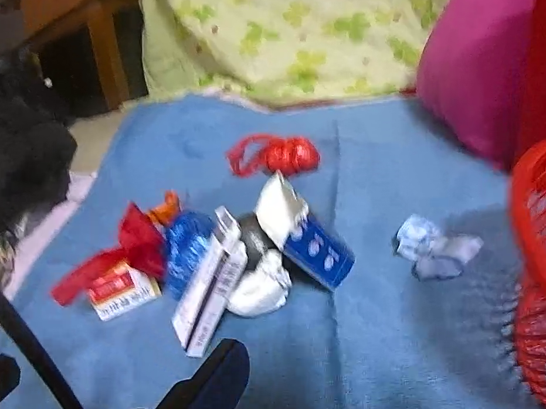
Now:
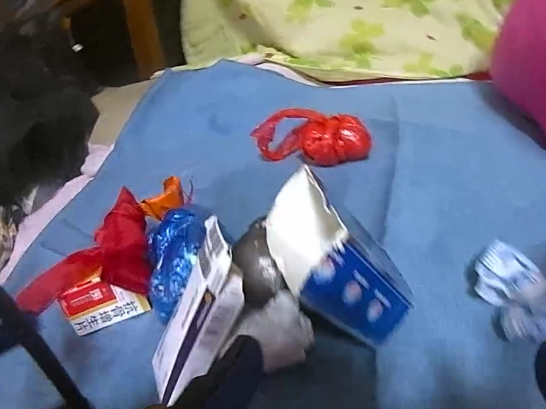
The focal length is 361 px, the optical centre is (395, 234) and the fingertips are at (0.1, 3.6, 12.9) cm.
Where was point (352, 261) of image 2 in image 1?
[313, 228]
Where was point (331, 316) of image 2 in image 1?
[301, 263]
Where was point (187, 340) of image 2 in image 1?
[208, 291]
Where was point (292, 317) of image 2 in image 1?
[277, 266]
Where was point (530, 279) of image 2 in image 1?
[435, 237]
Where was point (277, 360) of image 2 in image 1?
[266, 303]
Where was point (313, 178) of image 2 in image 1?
[283, 179]
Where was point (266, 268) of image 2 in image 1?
[256, 242]
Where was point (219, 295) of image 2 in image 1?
[232, 253]
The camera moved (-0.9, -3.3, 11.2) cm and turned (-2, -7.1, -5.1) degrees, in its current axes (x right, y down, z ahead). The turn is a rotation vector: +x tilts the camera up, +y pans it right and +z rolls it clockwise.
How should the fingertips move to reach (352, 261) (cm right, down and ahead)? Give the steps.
In image 1: (313, 228)
Lens distortion: small
With the camera's turn undone = (313, 228) rotated by (2, 7.1, 5.1) degrees = (360, 210)
Shift in y = 210 - 261 = -51 px
Pixels from centre = 210 - 234 = -24 px
Depth = (focal length * move down - pixels from centre * move ahead) / shift = (361 * (-3.3) - (-24) * 11.2) / (-51) = (-1191.3 - (-268.8)) / (-51) = -922.5 / (-51) = 18.1 cm
Right of the camera = (x - centre x) * depth / focal length = (352 - 395) * 18.1 / 361 = -2.2 cm
Down from the camera = (y - centre y) * depth / focal length = (261 - 234) * 18.1 / 361 = 1.4 cm
From the fingertips = (right, down, depth) - fingertips = (-2.2, 1.4, 18.1) - (0.1, 3.6, 12.9) = (-2.3, -2.2, 5.2) cm
Between the fingers? no
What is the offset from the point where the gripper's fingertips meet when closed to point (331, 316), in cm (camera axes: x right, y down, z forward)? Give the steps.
In image 1: (301, 263)
Lens distortion: small
With the camera's turn undone = (301, 263) rotated by (2, 7.1, 5.1) degrees = (346, 244)
Shift in y = 244 - 316 = -72 px
Pixels from centre = 244 - 234 = 10 px
Depth = (focal length * move down - pixels from centre * move ahead) / shift = (361 * (-3.3) - 10 * 11.2) / (-72) = (-1191.3 - 112) / (-72) = -1303.3 / (-72) = 18.1 cm
Right of the camera = (x - centre x) * depth / focal length = (331 - 395) * 18.1 / 361 = -3.2 cm
Down from the camera = (y - centre y) * depth / focal length = (316 - 234) * 18.1 / 361 = 4.1 cm
From the fingertips = (right, down, depth) - fingertips = (-3.2, 4.1, 18.1) - (0.1, 3.6, 12.9) = (-3.3, 0.5, 5.2) cm
Between the fingers? no
